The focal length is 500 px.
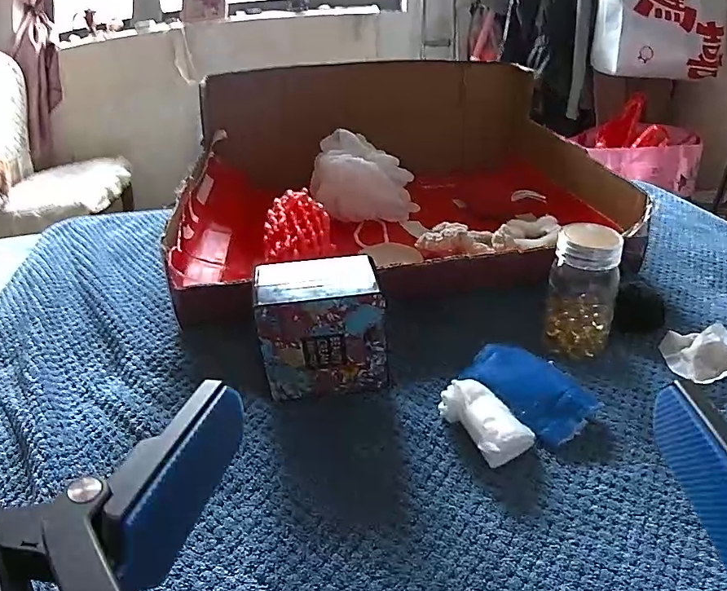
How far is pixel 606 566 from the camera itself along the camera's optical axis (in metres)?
0.172

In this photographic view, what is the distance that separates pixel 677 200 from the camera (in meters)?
0.515

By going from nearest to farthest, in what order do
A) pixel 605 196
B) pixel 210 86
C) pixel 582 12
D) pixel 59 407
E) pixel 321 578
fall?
1. pixel 321 578
2. pixel 59 407
3. pixel 605 196
4. pixel 210 86
5. pixel 582 12

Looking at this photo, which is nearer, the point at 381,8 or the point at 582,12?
the point at 582,12

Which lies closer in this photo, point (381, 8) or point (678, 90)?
point (678, 90)

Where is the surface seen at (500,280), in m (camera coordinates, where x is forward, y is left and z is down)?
(0.342, -0.095, -0.010)

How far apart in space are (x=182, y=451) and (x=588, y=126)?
4.174 ft

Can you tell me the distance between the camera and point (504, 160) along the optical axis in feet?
1.876

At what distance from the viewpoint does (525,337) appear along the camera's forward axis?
0.318 metres

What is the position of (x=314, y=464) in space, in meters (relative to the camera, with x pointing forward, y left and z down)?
(0.238, 0.026, 0.083)

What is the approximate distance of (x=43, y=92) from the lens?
167.2 cm

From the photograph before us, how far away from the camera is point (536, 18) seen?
104.0 cm

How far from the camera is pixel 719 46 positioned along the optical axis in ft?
2.837

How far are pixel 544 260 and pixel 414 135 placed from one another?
0.267 meters

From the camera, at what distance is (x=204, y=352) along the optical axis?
0.310m

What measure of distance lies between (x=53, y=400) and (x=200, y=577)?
15.7 centimetres

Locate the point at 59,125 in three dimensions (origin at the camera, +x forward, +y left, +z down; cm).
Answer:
(178.2, 134.4, -67.1)

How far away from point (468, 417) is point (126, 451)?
0.592ft

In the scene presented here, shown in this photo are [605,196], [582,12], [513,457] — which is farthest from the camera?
[582,12]

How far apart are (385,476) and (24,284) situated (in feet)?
1.202

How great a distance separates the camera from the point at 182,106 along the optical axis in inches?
71.68

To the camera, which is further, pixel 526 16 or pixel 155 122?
pixel 155 122

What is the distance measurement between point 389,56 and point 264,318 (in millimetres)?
1837
